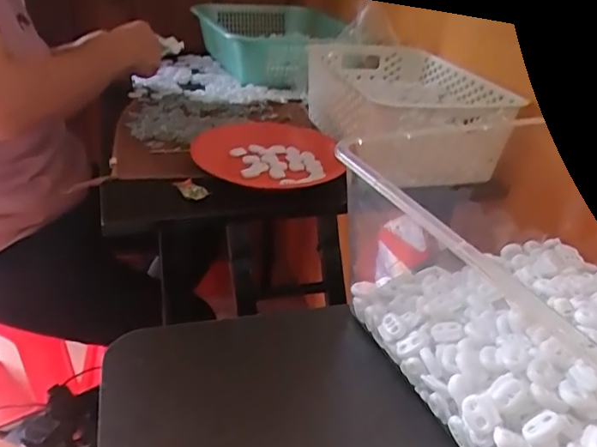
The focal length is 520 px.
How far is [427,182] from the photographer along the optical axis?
0.682 meters

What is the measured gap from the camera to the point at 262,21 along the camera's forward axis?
138.7 centimetres

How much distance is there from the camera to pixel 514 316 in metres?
0.368

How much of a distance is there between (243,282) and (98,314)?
0.252 meters

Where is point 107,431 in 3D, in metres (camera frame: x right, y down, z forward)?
(-0.117, 0.127, 0.319)

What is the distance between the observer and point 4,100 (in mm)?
676

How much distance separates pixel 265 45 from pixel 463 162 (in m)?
0.509

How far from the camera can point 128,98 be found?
914 millimetres

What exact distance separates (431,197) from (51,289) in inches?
23.30

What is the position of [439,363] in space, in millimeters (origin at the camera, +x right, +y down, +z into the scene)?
(95, 94, 351)

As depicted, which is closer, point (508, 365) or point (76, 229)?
point (508, 365)

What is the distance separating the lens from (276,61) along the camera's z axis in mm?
1005

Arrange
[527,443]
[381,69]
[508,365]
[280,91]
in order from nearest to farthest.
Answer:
[527,443], [508,365], [381,69], [280,91]

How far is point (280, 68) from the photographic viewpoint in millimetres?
1009

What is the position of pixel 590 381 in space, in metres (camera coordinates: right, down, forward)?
(0.172, 0.093, 0.306)

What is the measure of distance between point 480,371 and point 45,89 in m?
0.600

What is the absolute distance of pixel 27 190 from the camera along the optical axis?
774mm

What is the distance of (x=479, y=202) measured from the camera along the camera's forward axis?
0.676m

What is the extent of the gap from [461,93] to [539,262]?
0.382m

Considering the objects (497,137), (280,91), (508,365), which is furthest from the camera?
(280,91)

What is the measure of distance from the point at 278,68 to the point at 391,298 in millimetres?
696

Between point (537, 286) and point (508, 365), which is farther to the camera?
point (537, 286)

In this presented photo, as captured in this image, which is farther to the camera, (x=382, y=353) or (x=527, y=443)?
(x=382, y=353)
